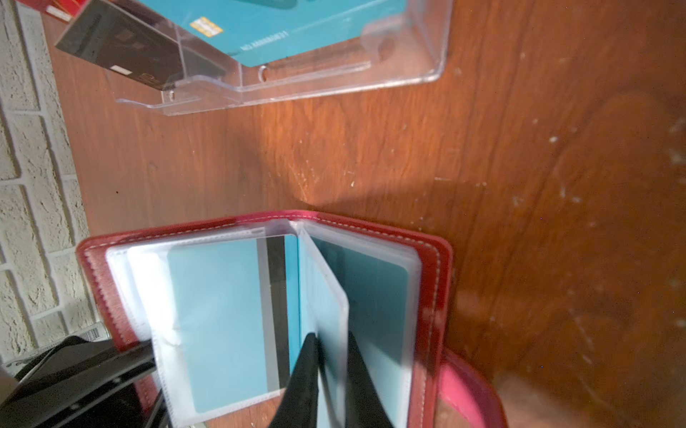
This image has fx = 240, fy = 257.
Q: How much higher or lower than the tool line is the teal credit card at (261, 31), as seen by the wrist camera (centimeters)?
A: 10.2 cm up
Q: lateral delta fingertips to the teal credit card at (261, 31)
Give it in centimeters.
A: 2.4 cm to the left
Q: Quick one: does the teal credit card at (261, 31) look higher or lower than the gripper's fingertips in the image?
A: higher
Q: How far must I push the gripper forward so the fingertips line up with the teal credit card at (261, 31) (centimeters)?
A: around 4.7 cm
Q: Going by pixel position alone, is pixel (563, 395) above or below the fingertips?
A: below
